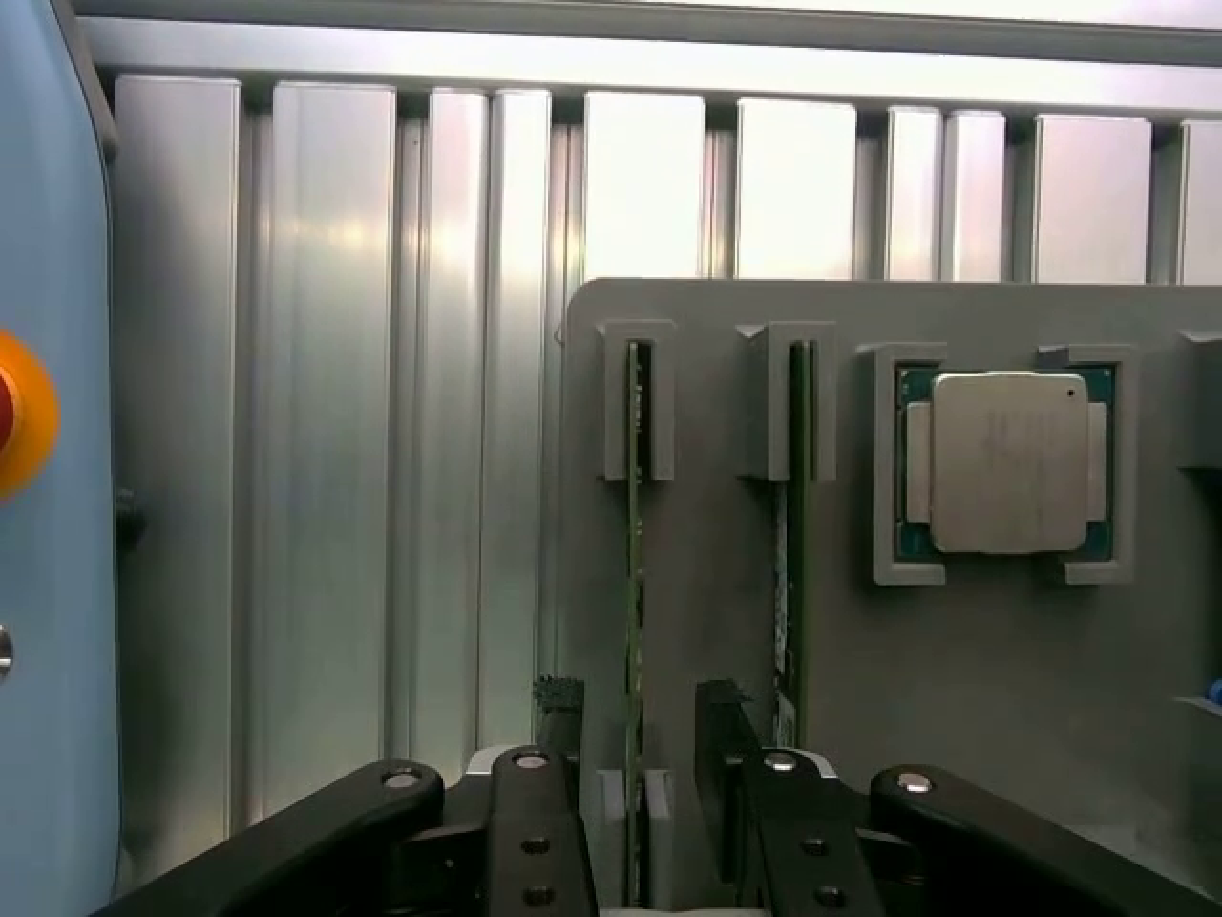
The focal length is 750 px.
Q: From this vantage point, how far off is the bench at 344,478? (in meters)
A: About 0.194 meters
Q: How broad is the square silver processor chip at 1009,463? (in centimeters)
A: About 3.8 centimeters
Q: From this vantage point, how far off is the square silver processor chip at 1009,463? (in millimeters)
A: About 176 millimeters
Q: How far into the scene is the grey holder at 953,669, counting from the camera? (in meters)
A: About 0.191 meters
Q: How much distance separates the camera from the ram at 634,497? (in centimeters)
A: About 16.5 centimeters
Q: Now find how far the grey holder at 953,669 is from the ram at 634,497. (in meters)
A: About 0.097 meters
